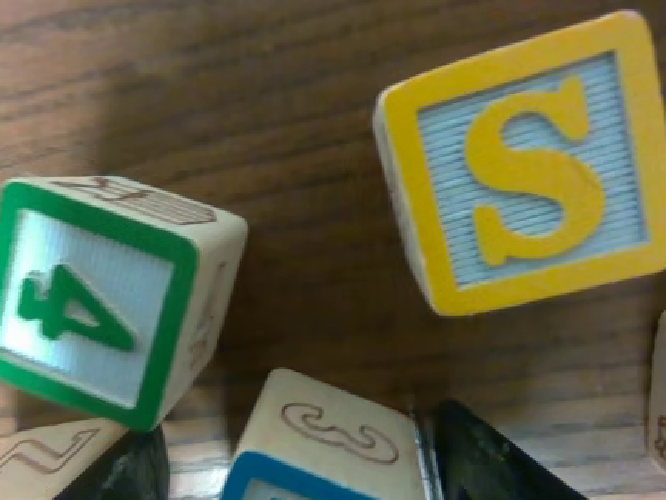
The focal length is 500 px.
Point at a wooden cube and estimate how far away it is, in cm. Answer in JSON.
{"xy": [324, 488], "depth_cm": 7.0}
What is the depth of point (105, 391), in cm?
7.2
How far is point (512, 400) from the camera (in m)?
0.094
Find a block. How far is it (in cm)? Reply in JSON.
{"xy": [523, 133], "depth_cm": 5.8}
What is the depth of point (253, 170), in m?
0.093
